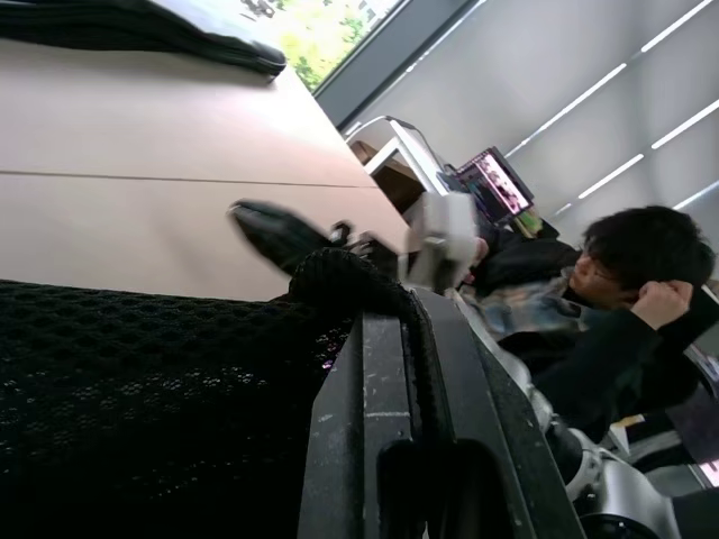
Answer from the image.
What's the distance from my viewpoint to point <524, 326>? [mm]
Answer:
Approximately 1060 mm.
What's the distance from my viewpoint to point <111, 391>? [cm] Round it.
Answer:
Approximately 9 cm.
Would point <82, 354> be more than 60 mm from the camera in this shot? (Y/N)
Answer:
Y.
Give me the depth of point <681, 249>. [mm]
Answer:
Approximately 968 mm.
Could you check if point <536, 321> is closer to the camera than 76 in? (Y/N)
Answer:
Y.
